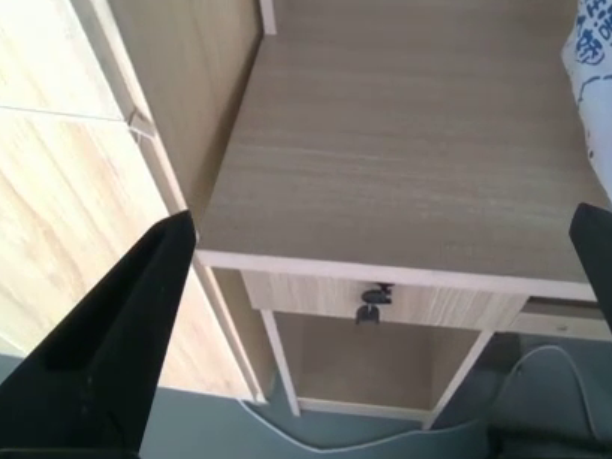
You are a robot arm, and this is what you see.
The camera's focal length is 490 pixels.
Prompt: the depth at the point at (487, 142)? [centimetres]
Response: 52cm

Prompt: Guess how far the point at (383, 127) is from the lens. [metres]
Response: 0.54m

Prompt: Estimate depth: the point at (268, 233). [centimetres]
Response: 46cm

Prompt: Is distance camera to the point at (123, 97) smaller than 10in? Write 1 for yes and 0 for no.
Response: 0

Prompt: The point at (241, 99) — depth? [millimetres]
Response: 610mm

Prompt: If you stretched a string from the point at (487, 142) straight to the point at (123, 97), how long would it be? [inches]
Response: 14in

